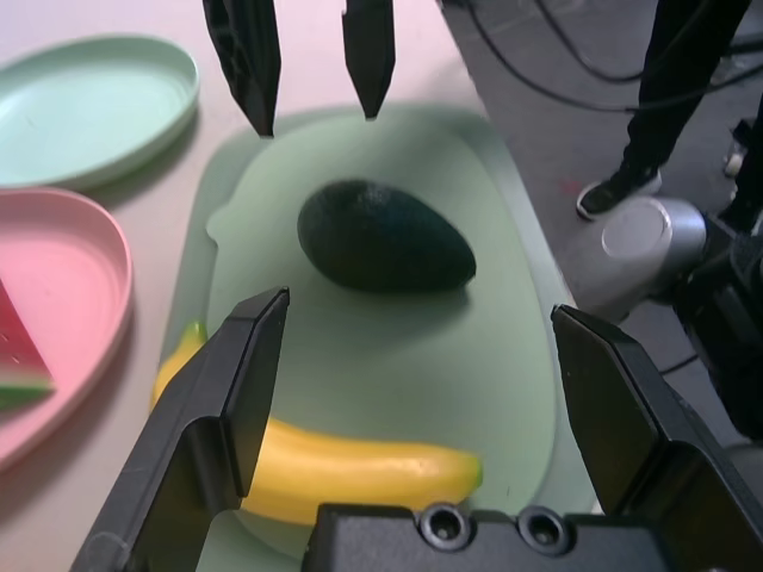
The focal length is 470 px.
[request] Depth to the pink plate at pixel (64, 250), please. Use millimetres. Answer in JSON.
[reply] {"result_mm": 300}
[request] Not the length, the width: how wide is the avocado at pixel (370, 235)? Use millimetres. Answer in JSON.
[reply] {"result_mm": 56}
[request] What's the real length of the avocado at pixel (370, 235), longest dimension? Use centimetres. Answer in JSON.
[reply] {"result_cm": 8.4}
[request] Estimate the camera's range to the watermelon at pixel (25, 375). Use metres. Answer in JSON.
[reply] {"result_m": 0.239}
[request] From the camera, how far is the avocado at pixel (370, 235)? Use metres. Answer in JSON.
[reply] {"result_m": 0.227}
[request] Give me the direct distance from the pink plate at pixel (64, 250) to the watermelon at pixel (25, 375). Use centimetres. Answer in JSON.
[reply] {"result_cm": 9.4}
